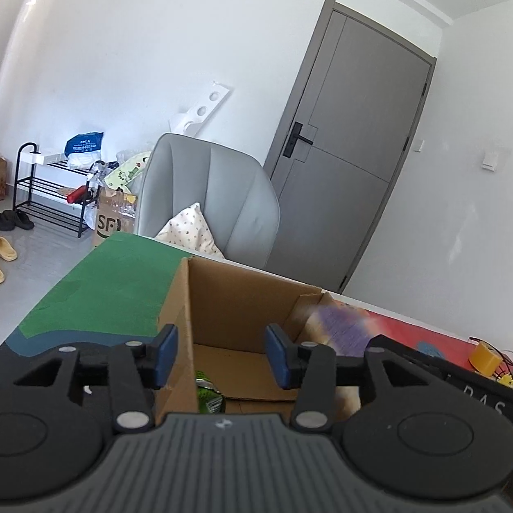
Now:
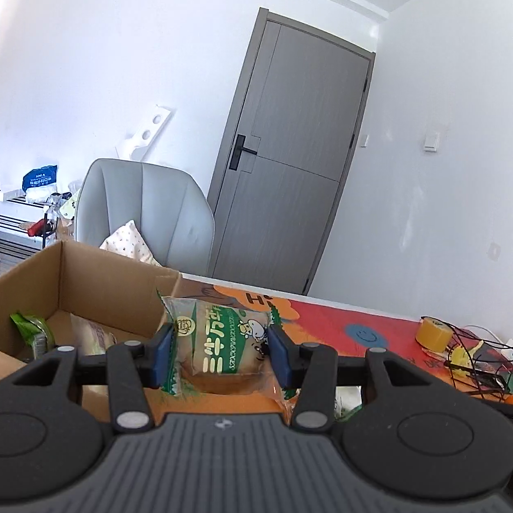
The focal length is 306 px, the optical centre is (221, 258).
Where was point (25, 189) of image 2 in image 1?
[68, 154]
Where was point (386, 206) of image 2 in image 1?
[437, 216]
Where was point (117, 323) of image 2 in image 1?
[231, 337]
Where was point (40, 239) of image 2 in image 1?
[79, 206]
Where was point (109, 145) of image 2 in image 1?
[161, 118]
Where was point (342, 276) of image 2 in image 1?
[382, 279]
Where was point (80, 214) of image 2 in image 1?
[146, 192]
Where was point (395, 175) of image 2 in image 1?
[448, 186]
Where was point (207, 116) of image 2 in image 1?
[266, 99]
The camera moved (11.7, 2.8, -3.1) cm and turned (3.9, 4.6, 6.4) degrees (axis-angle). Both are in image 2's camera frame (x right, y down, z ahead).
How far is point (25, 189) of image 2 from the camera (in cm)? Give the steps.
Match in image 1: (68, 154)
Lens distortion: too large to triangulate
Estimated depth ≈ 163.9 cm
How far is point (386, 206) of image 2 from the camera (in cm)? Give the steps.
Match in image 1: (437, 216)
Lens distortion: too large to triangulate
Estimated depth ≈ 137.0 cm
